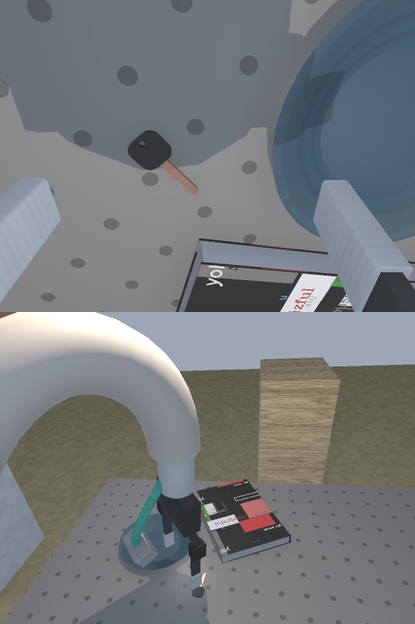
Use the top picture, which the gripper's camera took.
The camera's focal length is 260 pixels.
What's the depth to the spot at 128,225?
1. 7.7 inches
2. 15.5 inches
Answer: 1.
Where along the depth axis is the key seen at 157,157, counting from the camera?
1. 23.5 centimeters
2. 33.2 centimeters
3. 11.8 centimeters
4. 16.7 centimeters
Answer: 4.
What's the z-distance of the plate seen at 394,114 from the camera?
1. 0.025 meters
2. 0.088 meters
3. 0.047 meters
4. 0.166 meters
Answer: 4.
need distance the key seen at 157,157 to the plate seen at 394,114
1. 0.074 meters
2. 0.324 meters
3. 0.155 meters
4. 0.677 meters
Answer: 3.
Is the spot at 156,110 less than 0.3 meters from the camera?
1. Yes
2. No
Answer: 1.
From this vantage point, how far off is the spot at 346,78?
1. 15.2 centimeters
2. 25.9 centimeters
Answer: 1.
